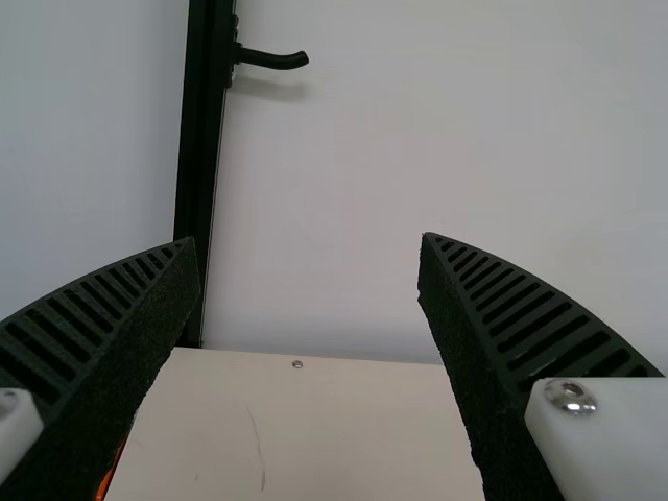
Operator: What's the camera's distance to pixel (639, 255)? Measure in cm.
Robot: 64.9 cm
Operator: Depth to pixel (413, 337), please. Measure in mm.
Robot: 638 mm
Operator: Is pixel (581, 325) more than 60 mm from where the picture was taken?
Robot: yes
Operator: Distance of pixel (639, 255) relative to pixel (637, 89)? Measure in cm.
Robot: 25.7 cm
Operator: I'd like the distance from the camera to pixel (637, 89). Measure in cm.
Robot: 57.9 cm
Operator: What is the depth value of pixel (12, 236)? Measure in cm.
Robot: 51.3 cm
